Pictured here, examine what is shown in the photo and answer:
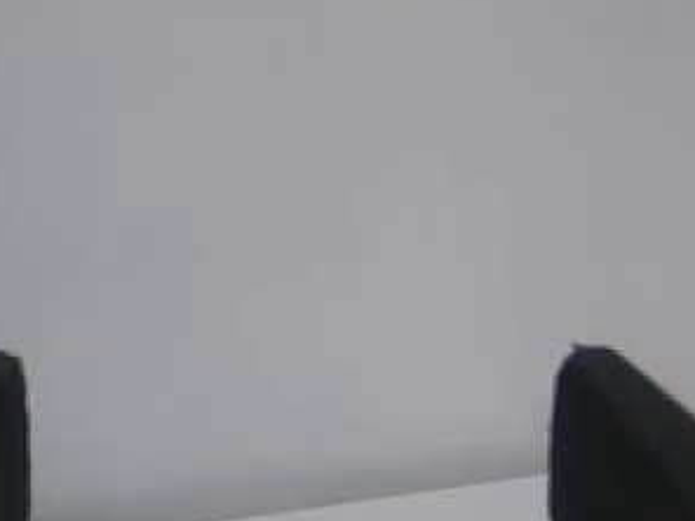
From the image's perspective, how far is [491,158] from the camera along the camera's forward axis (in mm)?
651

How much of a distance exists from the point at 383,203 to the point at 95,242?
0.166 metres

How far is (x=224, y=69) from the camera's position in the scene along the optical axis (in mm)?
603

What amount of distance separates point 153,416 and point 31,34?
0.261 meters

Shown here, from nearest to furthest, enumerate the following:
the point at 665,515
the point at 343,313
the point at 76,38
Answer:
the point at 665,515 → the point at 76,38 → the point at 343,313

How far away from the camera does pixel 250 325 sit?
69.4 centimetres

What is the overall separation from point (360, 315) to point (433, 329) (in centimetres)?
4.6

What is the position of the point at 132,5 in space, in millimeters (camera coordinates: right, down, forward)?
(-110, -130, 576)

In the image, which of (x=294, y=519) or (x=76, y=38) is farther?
(x=294, y=519)

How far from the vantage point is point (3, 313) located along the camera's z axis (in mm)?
667

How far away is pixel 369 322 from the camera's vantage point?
2.307ft

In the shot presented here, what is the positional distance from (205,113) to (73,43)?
0.080 m

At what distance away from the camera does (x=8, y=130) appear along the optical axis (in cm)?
60.4

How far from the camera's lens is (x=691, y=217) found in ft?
2.255

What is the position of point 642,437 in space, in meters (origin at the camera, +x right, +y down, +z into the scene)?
(0.024, 0.015, 0.101)

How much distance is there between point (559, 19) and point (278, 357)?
0.858ft

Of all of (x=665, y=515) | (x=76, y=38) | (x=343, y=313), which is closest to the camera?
(x=665, y=515)

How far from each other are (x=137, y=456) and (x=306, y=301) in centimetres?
15.4

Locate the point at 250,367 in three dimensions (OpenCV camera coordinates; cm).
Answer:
(-6.0, 6.5, 71.2)

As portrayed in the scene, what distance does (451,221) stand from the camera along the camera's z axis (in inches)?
26.41

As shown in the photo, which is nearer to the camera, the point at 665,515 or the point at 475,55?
the point at 665,515

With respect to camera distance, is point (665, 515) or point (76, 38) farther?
point (76, 38)

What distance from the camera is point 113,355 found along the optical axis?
27.32 inches
